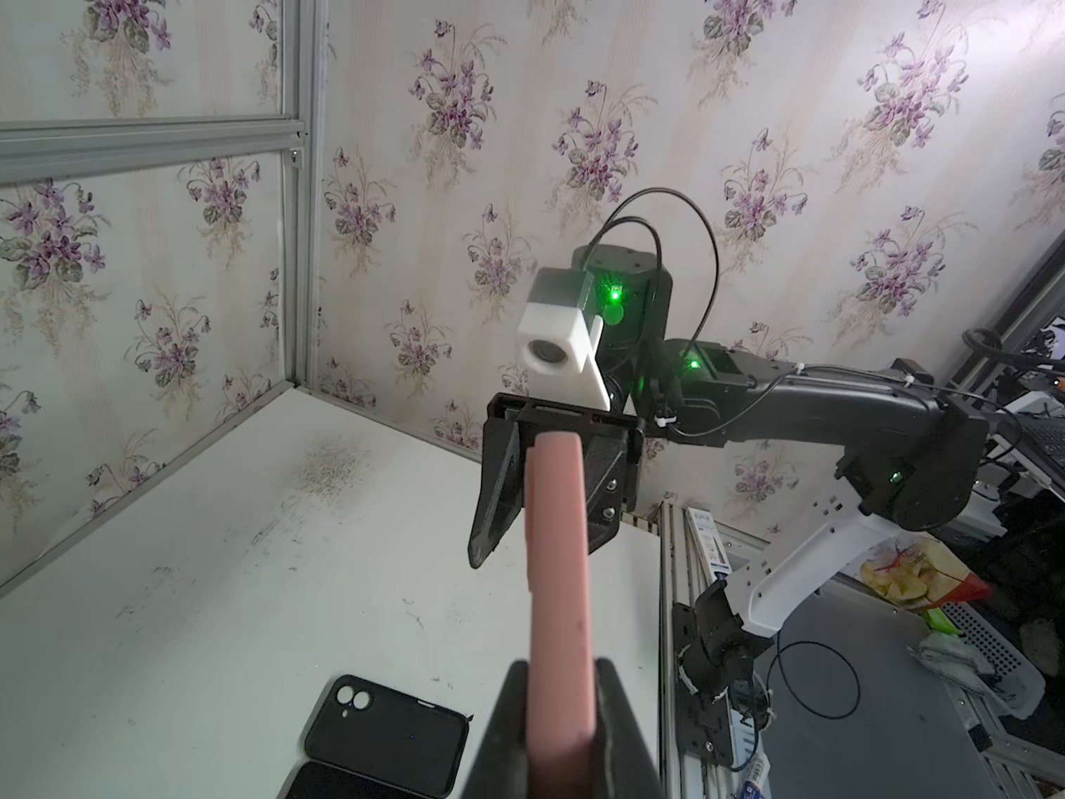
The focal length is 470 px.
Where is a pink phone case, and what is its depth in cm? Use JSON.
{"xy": [561, 685], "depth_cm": 7.6}
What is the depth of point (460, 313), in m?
0.815
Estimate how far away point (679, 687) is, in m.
0.622
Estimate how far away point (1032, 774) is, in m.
0.710
